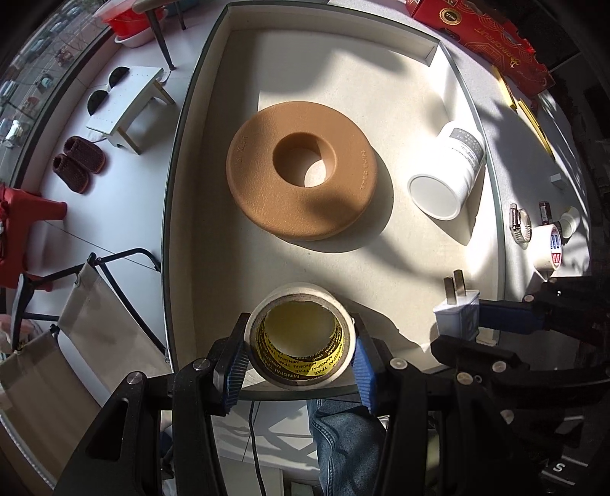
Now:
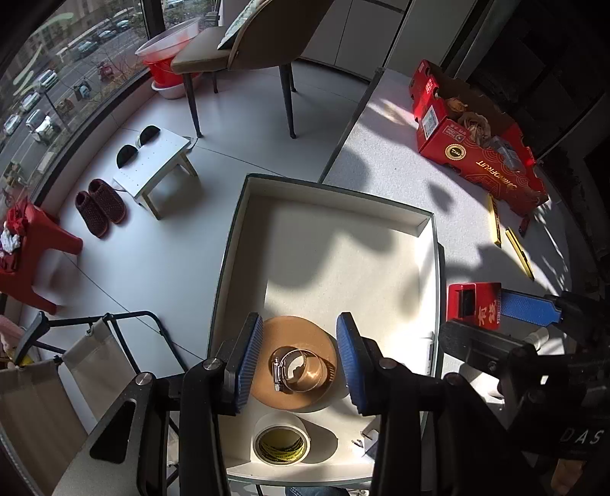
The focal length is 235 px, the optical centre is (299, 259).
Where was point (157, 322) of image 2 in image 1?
[150, 258]
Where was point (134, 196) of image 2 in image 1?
[110, 134]
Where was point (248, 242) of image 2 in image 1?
[229, 64]
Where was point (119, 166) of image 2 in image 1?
[91, 113]
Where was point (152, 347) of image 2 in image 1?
[148, 285]
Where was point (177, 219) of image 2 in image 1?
[160, 148]
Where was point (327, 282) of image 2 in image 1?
[335, 89]
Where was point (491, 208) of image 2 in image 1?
[499, 77]
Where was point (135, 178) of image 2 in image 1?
[108, 117]
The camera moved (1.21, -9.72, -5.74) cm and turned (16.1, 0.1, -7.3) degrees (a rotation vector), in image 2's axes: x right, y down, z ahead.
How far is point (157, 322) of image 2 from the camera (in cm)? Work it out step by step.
Match in image 1: (150, 258)
Lens distortion: too large to triangulate
Estimated depth ≈ 65.5 cm
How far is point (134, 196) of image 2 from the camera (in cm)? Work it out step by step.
Match in image 1: (110, 134)
Lens distortion: too large to triangulate
Estimated depth ≈ 58.3 cm
